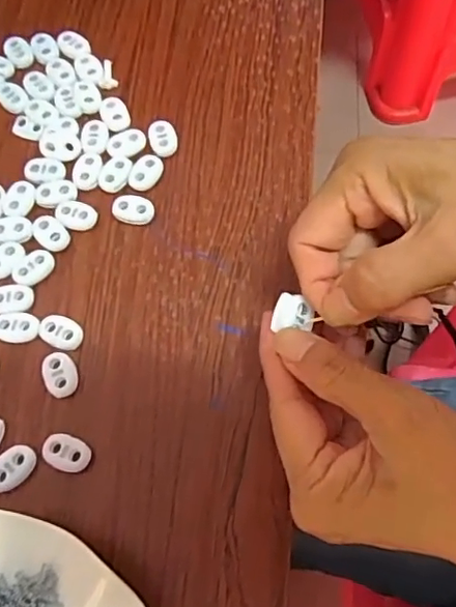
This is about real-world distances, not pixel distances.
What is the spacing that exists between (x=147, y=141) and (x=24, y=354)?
5.40 inches

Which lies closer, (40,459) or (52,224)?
(40,459)

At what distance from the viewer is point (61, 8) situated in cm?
38.7

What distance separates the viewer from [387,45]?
91.3cm

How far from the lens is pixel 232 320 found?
297mm

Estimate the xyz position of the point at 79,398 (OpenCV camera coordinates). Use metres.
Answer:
(-0.072, 0.046, 0.284)

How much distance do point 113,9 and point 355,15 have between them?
0.85 meters

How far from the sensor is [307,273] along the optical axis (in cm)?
24.3

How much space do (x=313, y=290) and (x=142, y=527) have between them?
130 millimetres

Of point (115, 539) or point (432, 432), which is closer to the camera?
point (432, 432)

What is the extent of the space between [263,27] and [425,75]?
63.3 cm

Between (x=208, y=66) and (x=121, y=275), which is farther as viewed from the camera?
(x=208, y=66)

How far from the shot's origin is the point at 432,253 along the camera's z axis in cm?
20.5

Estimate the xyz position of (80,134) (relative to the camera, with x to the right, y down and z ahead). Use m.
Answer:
(-0.083, -0.096, 0.340)

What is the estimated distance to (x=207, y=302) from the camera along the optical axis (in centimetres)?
30.2

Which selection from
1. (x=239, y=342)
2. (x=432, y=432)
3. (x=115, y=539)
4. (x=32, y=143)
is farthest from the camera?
(x=32, y=143)

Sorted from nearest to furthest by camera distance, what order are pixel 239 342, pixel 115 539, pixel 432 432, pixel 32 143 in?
pixel 432 432 → pixel 115 539 → pixel 239 342 → pixel 32 143

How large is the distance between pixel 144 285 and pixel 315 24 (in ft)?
0.67

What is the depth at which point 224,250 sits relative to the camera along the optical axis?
31.3cm

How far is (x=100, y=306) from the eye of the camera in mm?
307

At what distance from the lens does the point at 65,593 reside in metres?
0.23

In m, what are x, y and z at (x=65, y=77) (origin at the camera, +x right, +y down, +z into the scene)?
(-0.096, -0.135, 0.359)

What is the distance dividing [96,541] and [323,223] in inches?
6.67
